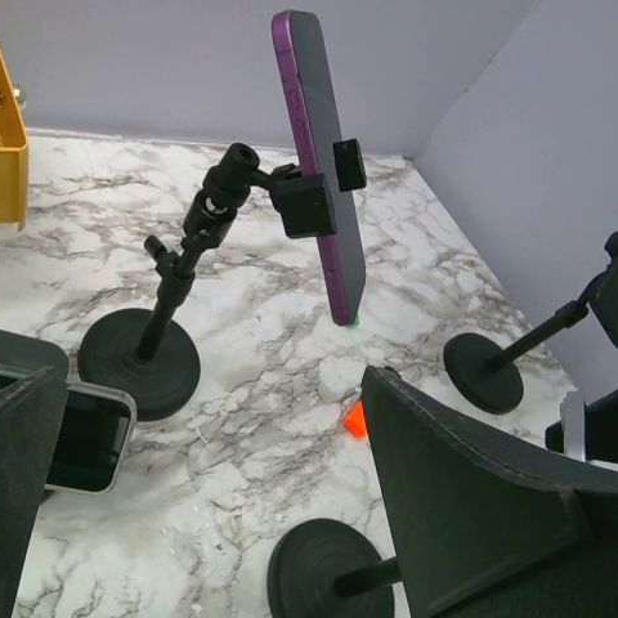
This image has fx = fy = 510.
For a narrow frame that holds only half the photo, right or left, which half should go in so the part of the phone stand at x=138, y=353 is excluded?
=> right
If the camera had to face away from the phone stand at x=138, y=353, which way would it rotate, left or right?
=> right
